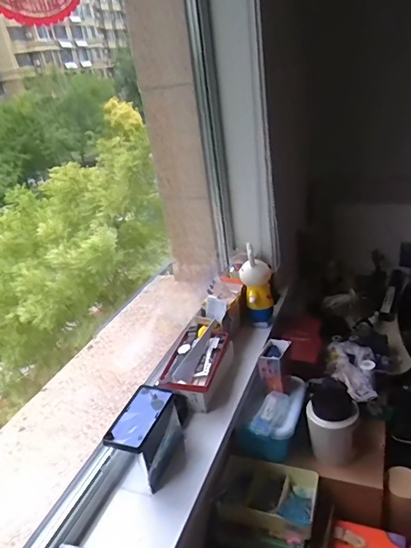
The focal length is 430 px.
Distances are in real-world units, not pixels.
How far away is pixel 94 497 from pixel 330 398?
20.37 inches

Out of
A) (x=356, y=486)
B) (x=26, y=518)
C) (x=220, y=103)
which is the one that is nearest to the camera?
(x=26, y=518)

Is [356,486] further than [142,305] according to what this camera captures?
No

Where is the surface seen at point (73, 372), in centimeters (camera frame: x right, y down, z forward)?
(-32.6, 24.3, 107.8)

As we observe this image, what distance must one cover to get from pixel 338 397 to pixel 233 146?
676mm

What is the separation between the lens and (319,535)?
0.872 m

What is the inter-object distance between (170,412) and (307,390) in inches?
13.67

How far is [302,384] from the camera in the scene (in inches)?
40.18

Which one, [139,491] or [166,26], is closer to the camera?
[139,491]

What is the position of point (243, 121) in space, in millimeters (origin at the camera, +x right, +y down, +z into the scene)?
(99, -395, 1112)

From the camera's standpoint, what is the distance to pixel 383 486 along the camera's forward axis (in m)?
0.875

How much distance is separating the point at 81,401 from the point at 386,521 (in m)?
0.691

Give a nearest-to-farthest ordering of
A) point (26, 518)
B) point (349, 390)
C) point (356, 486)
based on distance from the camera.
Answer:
point (26, 518) < point (356, 486) < point (349, 390)

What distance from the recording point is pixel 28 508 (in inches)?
29.30

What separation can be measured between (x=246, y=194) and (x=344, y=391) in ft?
1.858

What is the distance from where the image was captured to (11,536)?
70.1cm

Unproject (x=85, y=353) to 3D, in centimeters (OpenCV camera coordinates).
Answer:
(-31.9, 21.0, 115.5)

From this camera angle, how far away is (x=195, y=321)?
1.034 metres

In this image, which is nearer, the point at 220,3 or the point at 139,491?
the point at 139,491

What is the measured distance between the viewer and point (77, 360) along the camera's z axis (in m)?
1.134

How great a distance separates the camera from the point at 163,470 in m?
0.772

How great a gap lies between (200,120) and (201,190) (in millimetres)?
190

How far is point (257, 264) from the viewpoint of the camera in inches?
42.08
